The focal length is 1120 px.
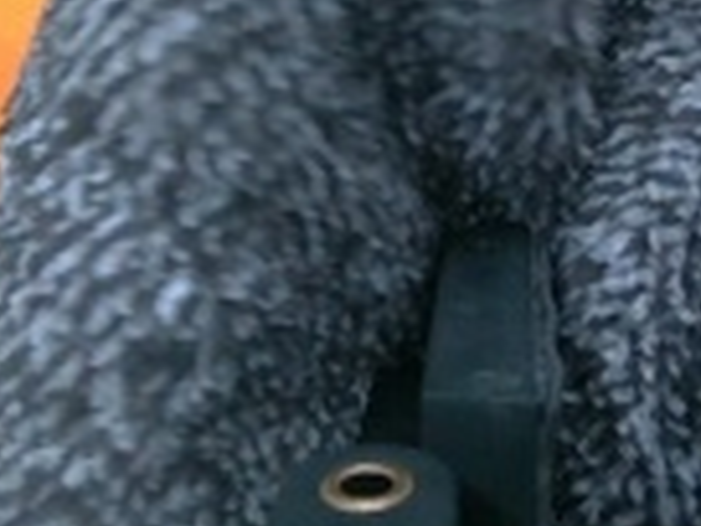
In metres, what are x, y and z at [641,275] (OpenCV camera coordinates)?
(0.022, 0.001, 0.083)

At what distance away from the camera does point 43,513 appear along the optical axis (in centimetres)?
7.8

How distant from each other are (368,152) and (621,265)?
2.1 centimetres

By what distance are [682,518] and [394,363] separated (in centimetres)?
2.4

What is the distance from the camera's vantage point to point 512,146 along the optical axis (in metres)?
0.084

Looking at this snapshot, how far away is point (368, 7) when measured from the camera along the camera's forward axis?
8.4cm

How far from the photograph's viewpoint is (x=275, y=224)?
7.9 centimetres

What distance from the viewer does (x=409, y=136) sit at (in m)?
0.085

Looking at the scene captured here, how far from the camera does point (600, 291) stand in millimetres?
83

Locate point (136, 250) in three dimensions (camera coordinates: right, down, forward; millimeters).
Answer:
(-14, -1, 79)

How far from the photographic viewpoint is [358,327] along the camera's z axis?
0.083 metres

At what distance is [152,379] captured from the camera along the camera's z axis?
0.078 metres

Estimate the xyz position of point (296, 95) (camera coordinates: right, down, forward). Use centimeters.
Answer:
(-0.3, -1.2, 7.9)

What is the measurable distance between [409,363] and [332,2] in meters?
0.028

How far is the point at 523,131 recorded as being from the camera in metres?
0.084

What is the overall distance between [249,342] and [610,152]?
3.2 cm

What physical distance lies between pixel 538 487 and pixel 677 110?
0.107 ft
